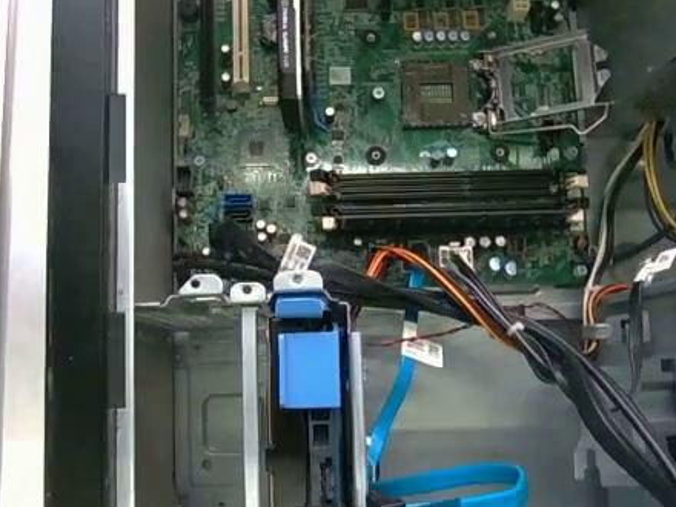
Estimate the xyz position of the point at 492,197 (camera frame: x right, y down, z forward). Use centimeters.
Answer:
(9.2, -3.3, 36.8)

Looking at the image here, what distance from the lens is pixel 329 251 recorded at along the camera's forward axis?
1.192 feet

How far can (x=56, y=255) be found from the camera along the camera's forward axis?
0.203m

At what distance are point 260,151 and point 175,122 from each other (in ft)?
0.185

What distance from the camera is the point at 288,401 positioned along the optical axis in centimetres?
21.2

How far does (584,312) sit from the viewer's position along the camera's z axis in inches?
13.75

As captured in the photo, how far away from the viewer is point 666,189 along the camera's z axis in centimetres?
38.5

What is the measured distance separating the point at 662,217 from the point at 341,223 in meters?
0.179

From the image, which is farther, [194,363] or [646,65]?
[194,363]

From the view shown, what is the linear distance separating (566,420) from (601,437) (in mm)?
124

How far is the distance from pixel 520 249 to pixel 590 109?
89 millimetres

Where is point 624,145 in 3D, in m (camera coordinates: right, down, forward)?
(0.179, -0.067, 0.387)

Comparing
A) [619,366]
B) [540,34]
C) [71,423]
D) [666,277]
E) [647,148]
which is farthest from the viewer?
[540,34]

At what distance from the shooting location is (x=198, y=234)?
368 mm

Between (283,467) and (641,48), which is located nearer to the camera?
(283,467)

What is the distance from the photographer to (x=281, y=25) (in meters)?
0.317

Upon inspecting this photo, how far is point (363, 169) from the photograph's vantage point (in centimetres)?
37.7

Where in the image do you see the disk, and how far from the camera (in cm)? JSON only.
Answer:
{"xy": [306, 371], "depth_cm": 21.4}
